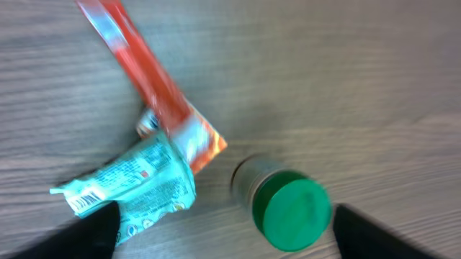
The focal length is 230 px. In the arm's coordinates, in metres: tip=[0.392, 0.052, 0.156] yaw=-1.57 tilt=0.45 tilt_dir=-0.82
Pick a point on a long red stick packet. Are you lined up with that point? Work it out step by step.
Long red stick packet: pixel (200, 143)
Going straight down, the gripper lands at: (183, 150)
Offset right in the picture ~ 0.017 m
Offset up in the picture ~ 0.004 m
Picture right, in the arm's axes = (cos(yaw), sin(yaw)) = (cos(-1.57), sin(-1.57)) = (0.001, -1.000)
Picture up, in the arm's axes = (-sin(yaw), cos(yaw)) = (1.000, 0.001)
Move = offset right * picture right + offset up * picture up = 0.017 * (0.001, -1.000) + 0.004 * (1.000, 0.001) = (0.004, -0.017) m
New position = tip + move = (0.392, 0.052) + (0.004, -0.017) = (0.396, 0.035) m
Distance to move = sqrt(0.004**2 + (-0.017)**2) = 0.017 m
Lined up (within 0.02 m)? 0.017 < 0.02, so yes
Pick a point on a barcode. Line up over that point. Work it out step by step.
Barcode: pixel (87, 200)
Going straight down, the gripper lands at: (183, 150)
Offset right in the picture ~ -0.082 m
Offset up in the picture ~ -0.042 m
Picture right, in the arm's axes = (cos(yaw), sin(yaw)) = (cos(-1.57), sin(-1.57)) = (0.001, -1.000)
Picture up, in the arm's axes = (-sin(yaw), cos(yaw)) = (1.000, 0.001)
Move = offset right * picture right + offset up * picture up = -0.082 * (0.001, -1.000) + (-0.042) * (1.000, 0.001) = (-0.042, 0.082) m
New position = tip + move = (0.392, 0.052) + (-0.042, 0.082) = (0.350, 0.134) m
Distance to move = sqrt((-0.042)**2 + 0.082**2) = 0.092 m
Already lined up (within 0.02 m)? 0.092 >= 0.02, so no
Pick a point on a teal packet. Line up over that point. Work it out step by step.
Teal packet: pixel (146, 180)
Going straight down, the gripper lands at: (183, 150)
Offset right in the picture ~ -0.033 m
Offset up in the picture ~ -0.024 m
Picture right, in the arm's axes = (cos(yaw), sin(yaw)) = (cos(-1.57), sin(-1.57)) = (0.001, -1.000)
Picture up, in the arm's axes = (-sin(yaw), cos(yaw)) = (1.000, 0.001)
Move = offset right * picture right + offset up * picture up = -0.033 * (0.001, -1.000) + (-0.024) * (1.000, 0.001) = (-0.024, 0.033) m
New position = tip + move = (0.392, 0.052) + (-0.024, 0.033) = (0.368, 0.085) m
Distance to move = sqrt((-0.024)**2 + 0.033**2) = 0.041 m
Already lined up (within 0.02 m)? 0.041 >= 0.02, so no
